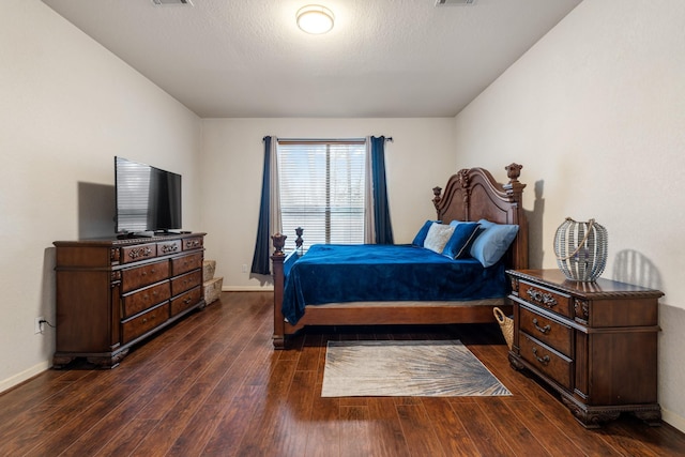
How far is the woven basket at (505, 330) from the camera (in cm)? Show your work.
Edges: (493, 307), (511, 349)
Physical size ≈ 36.1 cm
Size in the image = √((511 - 493)² + (349 - 307)²) = 46 px
Focal length ≈ 310 px
Distance = focal length · physical size / size in the image = 310 · 36.1 / 46 = 243.3 cm
